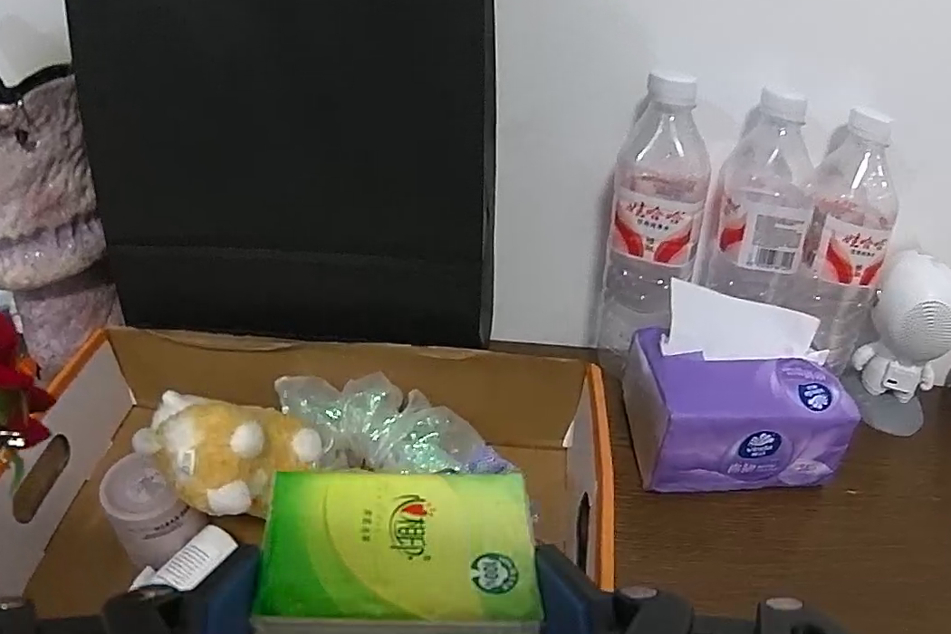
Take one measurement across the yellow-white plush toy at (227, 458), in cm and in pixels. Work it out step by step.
Physical span ≈ 5.6 cm
Opposite edges: (218, 516), (236, 404)
Span in pixels = sqrt((236 - 218)^2 + (516 - 404)^2) = 113 px
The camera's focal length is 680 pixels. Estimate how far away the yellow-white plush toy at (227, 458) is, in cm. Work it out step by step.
Depth = focal length * physical span / span in pixels = 680 * 5.6 / 113 = 33.7 cm
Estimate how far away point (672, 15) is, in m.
0.361
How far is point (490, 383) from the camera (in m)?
0.404
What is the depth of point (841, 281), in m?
0.389
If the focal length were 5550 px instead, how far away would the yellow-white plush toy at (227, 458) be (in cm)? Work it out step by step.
Depth = focal length * physical span / span in pixels = 5550 * 5.6 / 113 = 275.0 cm
